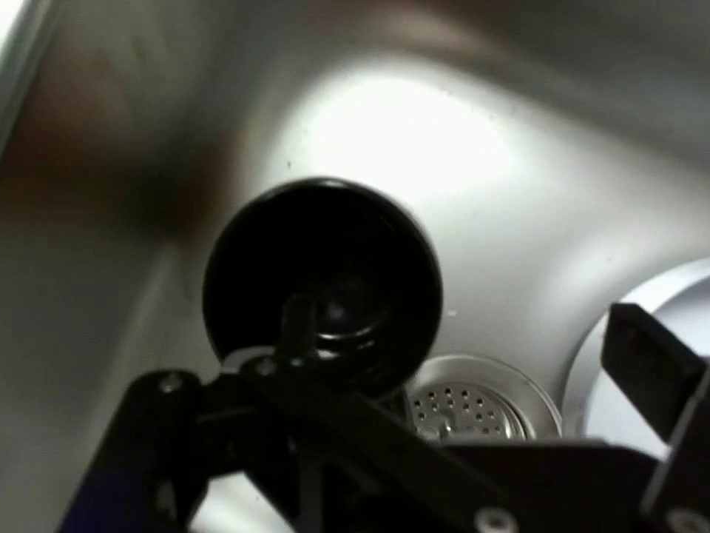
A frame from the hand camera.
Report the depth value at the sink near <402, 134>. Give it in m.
~0.287 meters

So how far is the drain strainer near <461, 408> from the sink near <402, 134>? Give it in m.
~0.152 meters

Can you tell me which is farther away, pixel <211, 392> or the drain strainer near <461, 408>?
the drain strainer near <461, 408>

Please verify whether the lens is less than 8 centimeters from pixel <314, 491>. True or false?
false

